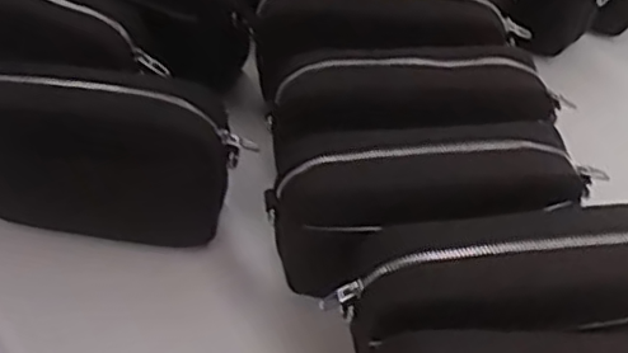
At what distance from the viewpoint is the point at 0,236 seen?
0.568 meters

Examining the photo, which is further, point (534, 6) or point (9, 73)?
point (534, 6)

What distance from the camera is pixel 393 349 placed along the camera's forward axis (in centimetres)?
39.7

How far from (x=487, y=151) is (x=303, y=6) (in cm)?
18.9

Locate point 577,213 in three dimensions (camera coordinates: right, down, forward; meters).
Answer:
(0.150, 0.021, 0.436)

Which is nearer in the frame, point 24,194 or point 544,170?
point 544,170

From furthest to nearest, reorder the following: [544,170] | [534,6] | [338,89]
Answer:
[534,6]
[338,89]
[544,170]

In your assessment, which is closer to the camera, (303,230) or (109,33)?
(303,230)

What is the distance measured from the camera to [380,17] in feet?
1.862

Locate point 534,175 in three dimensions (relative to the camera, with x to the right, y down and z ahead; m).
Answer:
(0.135, 0.000, 0.466)

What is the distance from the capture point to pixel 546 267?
0.423 meters

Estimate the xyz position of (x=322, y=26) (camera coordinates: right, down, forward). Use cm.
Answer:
(0.6, -11.4, 57.2)

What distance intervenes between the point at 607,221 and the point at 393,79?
168mm

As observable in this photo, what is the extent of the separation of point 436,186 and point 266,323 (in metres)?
0.164

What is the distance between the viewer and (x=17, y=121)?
0.489 metres

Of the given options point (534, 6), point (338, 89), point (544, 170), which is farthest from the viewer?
point (534, 6)

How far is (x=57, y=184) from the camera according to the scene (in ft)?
1.708

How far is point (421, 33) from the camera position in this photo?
0.571 metres

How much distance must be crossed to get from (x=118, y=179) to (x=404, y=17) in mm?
241

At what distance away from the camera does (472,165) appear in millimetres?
464

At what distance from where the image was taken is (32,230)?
0.563m

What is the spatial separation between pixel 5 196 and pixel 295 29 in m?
0.246

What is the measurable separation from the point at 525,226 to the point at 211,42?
0.314 meters
